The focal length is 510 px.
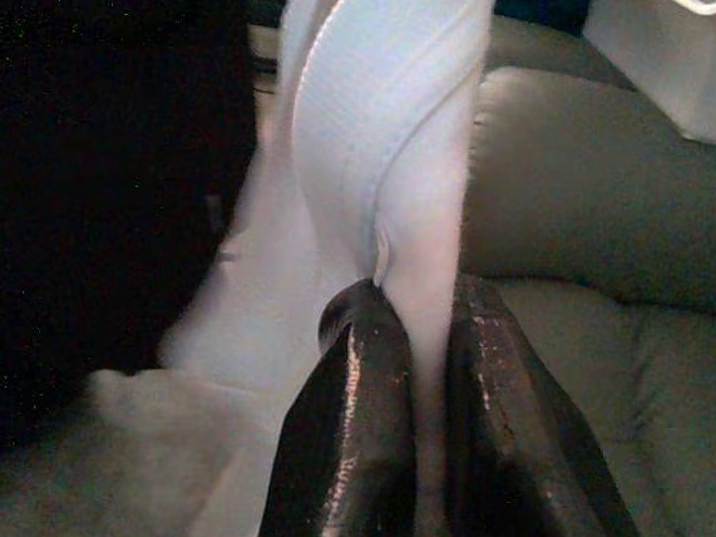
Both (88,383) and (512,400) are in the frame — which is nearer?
(512,400)

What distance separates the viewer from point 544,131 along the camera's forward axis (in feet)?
1.480

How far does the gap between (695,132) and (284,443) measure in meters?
0.553

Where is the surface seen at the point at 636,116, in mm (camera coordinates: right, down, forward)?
(266, -146, 469)

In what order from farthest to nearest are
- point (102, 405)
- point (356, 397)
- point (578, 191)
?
1. point (102, 405)
2. point (578, 191)
3. point (356, 397)

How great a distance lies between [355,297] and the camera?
0.241 feet

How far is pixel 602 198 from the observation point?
0.455 m

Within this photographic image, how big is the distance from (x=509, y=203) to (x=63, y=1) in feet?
1.168

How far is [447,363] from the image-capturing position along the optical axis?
7.3cm

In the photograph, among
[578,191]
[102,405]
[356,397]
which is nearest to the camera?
[356,397]

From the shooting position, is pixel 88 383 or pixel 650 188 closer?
pixel 650 188

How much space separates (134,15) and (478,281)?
298mm

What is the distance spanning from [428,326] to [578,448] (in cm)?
2.5

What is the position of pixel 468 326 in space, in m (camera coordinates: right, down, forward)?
(0.015, 0.008, 0.069)

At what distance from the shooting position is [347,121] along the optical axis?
0.245ft

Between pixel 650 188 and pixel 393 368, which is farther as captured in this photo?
pixel 650 188

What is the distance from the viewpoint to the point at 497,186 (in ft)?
1.471

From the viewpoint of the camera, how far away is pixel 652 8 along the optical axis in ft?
1.647

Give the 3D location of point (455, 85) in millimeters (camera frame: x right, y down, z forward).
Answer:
(14, -25, 69)

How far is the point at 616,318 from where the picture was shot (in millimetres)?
468

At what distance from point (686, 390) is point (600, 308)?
0.335ft

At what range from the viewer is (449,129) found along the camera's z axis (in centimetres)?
7.0
